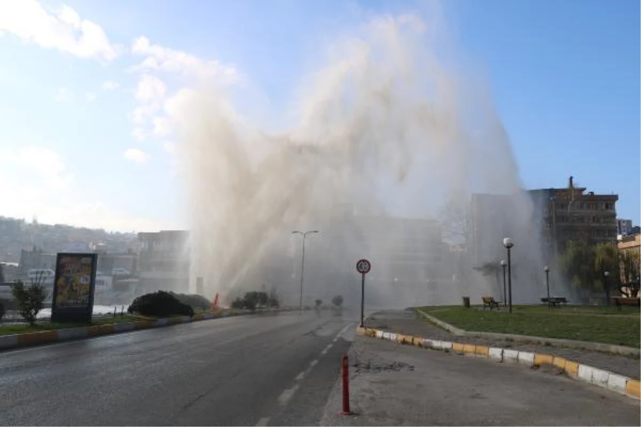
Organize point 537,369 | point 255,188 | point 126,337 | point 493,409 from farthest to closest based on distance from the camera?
point 255,188
point 126,337
point 537,369
point 493,409

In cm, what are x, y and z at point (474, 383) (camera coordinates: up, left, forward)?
(-306, -276, 926)

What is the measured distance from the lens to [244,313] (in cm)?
4234

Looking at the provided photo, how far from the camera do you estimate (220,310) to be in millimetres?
40344

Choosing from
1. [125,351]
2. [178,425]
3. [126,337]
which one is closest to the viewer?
[178,425]

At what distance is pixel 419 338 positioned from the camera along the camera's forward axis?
1702cm

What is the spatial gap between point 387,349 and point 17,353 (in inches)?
387

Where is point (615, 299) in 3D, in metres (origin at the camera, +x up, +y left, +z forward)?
(-4.89, -16.79, 29.36)

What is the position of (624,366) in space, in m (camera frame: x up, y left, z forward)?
(-2.89, -5.74, 9.73)

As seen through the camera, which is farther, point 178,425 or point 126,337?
point 126,337

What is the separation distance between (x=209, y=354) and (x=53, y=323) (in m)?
9.53

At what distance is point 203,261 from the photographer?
227 feet

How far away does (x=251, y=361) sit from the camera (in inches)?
468

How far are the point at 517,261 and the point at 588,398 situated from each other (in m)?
71.6

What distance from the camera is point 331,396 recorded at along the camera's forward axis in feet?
25.9

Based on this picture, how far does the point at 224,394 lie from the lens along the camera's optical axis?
778cm

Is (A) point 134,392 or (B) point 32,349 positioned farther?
(B) point 32,349

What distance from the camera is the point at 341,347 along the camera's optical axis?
53.7ft

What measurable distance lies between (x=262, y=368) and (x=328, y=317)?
1080 inches

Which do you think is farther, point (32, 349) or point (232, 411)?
point (32, 349)

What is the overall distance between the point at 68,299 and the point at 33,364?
1011 cm

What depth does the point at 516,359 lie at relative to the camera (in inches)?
479

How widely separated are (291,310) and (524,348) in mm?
43268
